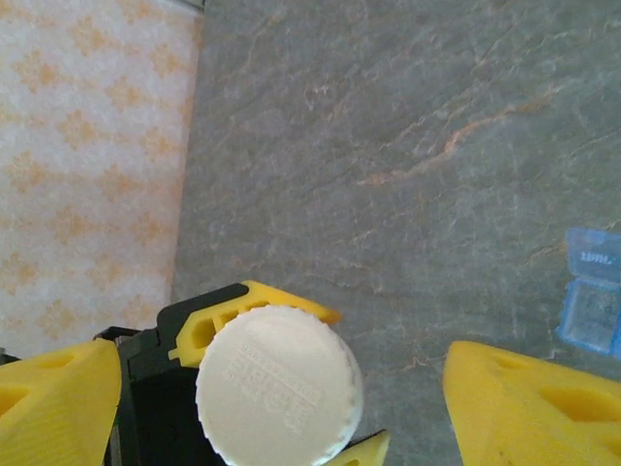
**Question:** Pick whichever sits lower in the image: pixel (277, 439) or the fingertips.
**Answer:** pixel (277, 439)

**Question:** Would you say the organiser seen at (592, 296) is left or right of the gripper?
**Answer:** right

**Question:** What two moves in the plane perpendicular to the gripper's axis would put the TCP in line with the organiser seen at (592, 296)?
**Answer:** 0.182 metres right; 0.083 metres down

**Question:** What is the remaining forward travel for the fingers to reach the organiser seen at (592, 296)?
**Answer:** 0.127 metres

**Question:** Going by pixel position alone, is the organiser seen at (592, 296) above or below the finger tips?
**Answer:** above

